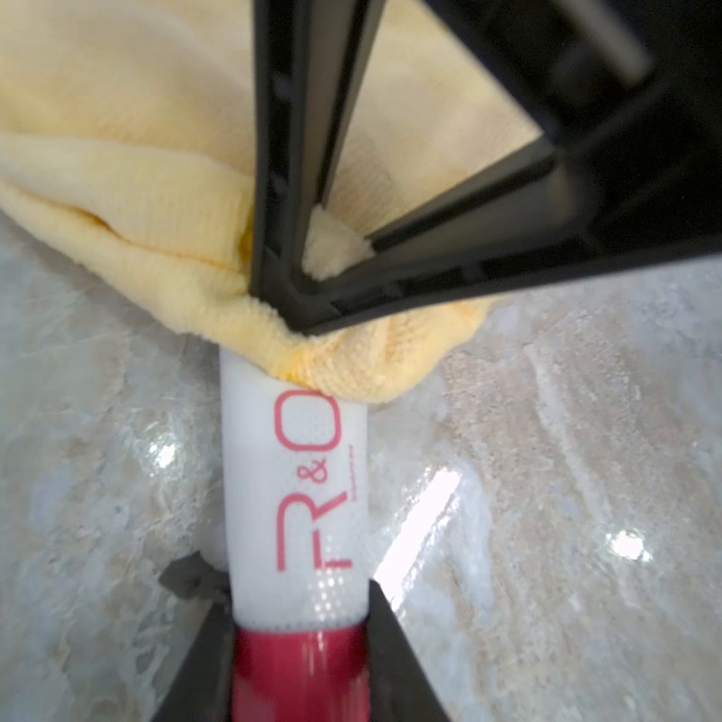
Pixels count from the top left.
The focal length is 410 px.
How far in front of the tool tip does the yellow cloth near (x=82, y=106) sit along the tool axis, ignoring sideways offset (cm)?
Approximately 4.6 centimetres
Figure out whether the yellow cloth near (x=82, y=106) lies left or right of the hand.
Left
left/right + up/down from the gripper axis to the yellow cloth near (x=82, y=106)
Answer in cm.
Left 5.1 centimetres; up 9.5 centimetres
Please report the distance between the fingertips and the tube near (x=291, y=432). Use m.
Approximately 0.040 metres
